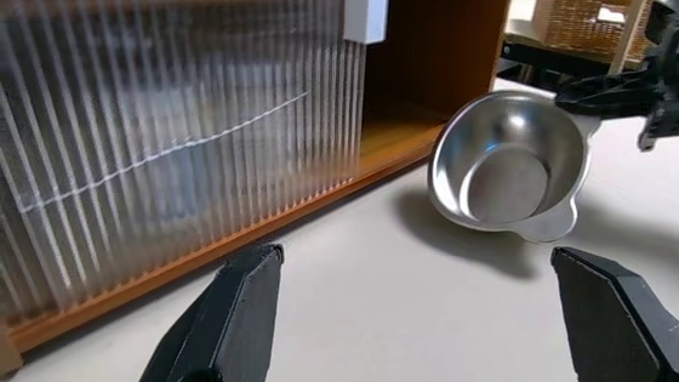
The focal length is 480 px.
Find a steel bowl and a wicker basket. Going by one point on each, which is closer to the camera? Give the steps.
Steel bowl: pixel (511, 158), depth ≈ 39.8 cm
Wicker basket: pixel (570, 23), depth ≈ 104.5 cm
Compare the depths: 39.8 < 104.5
Closer: steel bowl
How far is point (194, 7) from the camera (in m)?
0.24
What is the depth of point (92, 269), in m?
0.25
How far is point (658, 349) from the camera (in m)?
0.07
